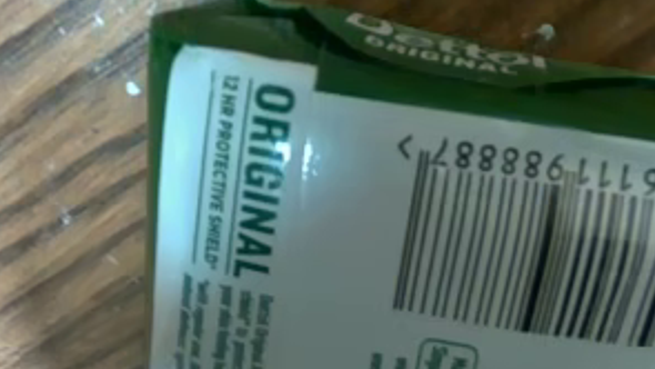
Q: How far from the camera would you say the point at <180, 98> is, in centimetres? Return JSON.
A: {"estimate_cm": 6.2}
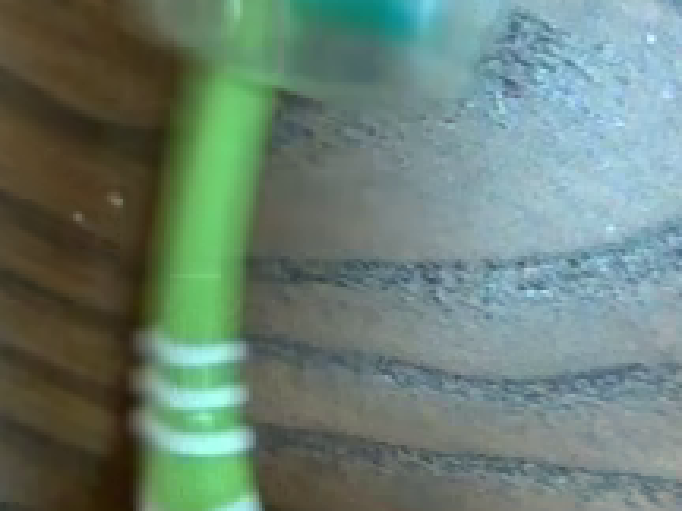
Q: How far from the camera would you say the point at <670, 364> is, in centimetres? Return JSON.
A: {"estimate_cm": 9.8}
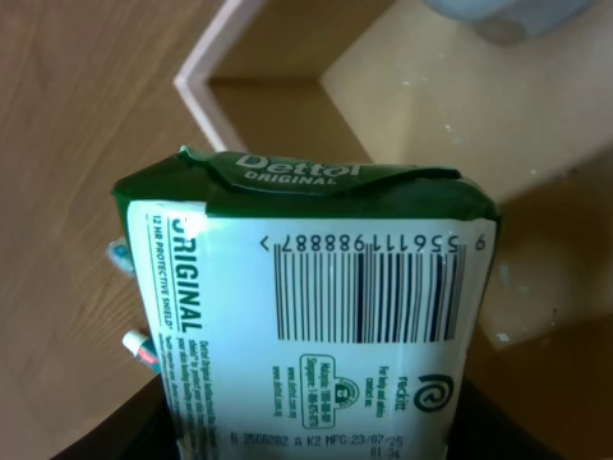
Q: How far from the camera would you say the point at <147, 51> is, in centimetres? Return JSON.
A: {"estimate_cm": 30.4}
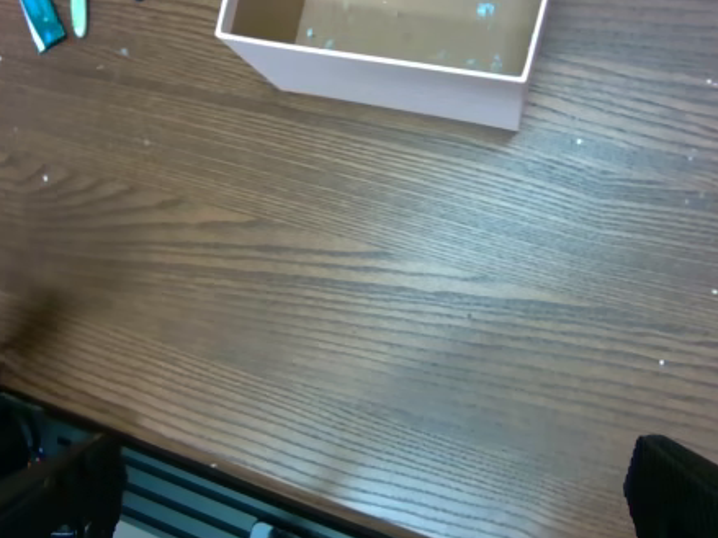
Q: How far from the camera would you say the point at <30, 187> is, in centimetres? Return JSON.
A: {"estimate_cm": 48.0}
